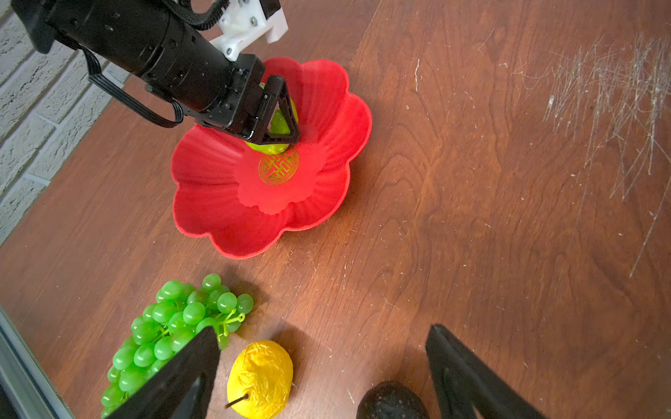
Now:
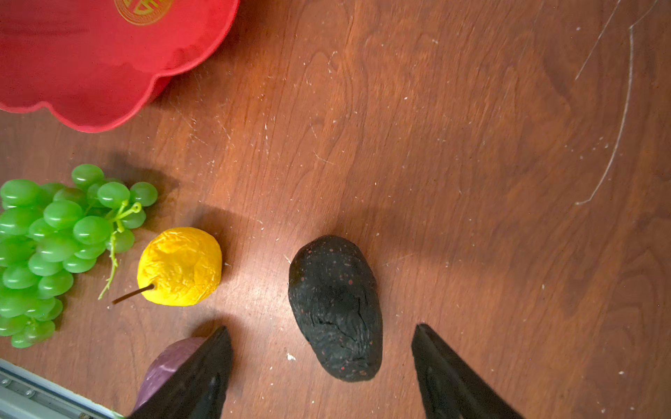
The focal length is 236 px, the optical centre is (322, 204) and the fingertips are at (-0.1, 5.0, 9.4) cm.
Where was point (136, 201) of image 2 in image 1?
[241, 311]
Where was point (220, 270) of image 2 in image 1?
[289, 390]
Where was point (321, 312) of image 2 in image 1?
out of view
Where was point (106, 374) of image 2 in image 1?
out of view
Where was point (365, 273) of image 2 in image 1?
out of view
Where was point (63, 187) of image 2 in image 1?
[195, 290]
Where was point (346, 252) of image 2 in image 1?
[414, 407]
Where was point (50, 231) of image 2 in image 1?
[181, 324]
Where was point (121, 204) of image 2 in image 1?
[230, 311]
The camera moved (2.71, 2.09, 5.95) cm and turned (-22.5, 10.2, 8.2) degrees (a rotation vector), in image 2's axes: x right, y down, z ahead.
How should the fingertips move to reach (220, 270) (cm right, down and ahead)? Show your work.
Match in image 1: (289, 390)
Lens distortion: small
With the camera's turn undone = (289, 390) rotated by (22.5, -10.2, -8.2) degrees = (272, 278)
Disparity in x = 272 - 220 = 52 px
Pixels from centre = 272 - 322 = -50 px
Depth = (focal length * move right - pixels from centre * move ahead) / disparity = (236 * 2.71 - (-50) * 5.95) / 52 = (639.56 - (-297.5)) / 52 = 937.06 / 52 = 18.0 cm
Right of the camera: about -7.7 cm
Down from the camera: about 4.7 cm
Offset = (right, down, depth) - fingertips = (-7.7, 4.7, 18.0) - (-0.1, 5.0, 9.4) = (-7.6, -0.3, 8.6) cm
Between the fingers? no
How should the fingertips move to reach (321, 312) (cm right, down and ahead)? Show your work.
Match in image 1: out of view, so can't triangulate
Depth by eye: about 13.0 cm
Right of the camera: about 0.0 cm
Down from the camera: about 5.6 cm
Offset = (right, down, depth) - fingertips = (0.0, 5.6, 13.0) - (-0.1, 5.0, 9.4) = (0.1, 0.6, 3.6) cm
Between the fingers? no
